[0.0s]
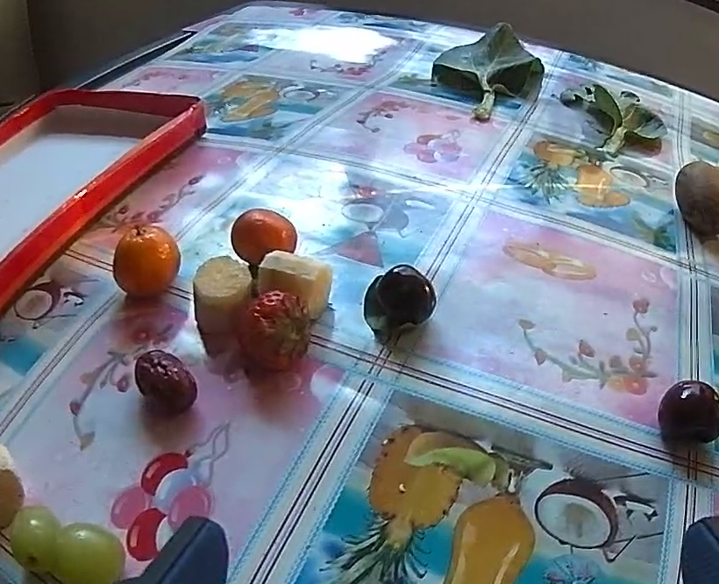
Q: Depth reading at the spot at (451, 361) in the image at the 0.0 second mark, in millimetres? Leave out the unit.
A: 230
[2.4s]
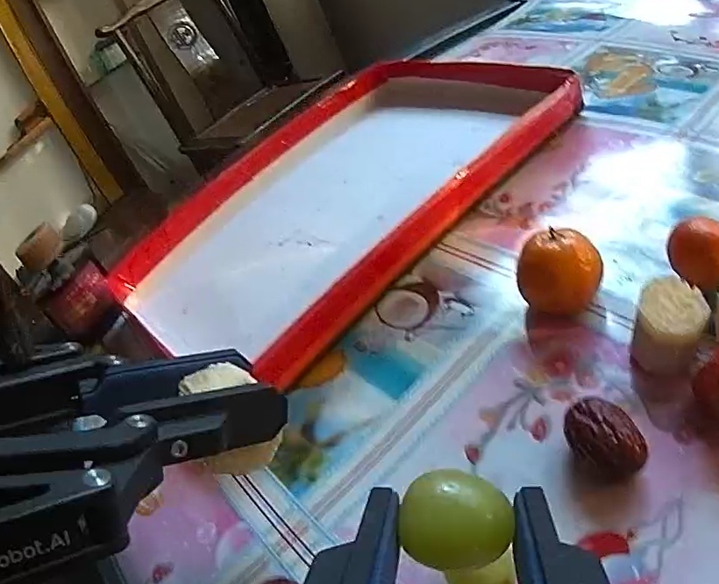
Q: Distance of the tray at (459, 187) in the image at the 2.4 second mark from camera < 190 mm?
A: no
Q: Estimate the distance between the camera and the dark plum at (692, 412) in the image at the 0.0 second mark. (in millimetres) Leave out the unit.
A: 186
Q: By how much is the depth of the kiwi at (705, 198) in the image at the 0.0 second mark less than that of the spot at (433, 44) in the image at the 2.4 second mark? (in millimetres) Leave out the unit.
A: 220
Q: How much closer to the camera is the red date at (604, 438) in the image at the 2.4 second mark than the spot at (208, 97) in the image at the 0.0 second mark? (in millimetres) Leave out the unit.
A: 318
